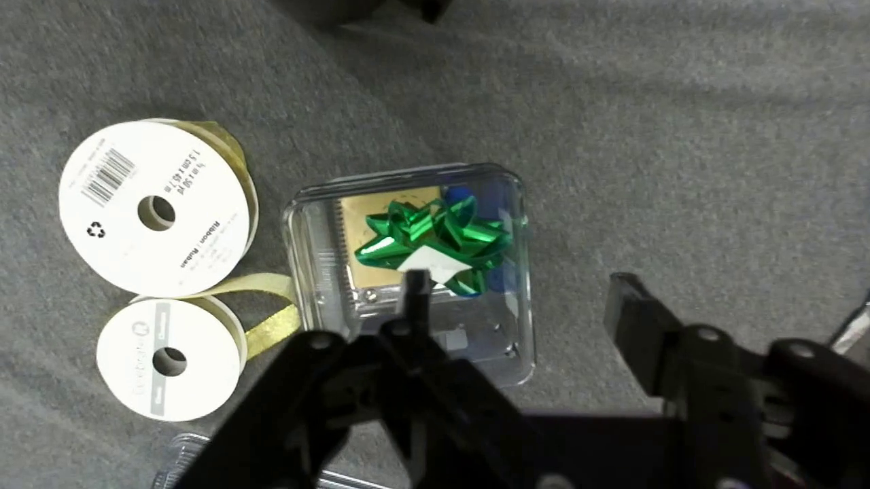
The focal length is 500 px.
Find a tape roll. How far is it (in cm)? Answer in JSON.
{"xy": [170, 160], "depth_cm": 26.4}
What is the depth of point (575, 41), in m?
0.29
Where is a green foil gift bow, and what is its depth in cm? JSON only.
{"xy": [442, 226], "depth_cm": 21.6}
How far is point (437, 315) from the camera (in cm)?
27.9
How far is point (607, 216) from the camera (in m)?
0.32
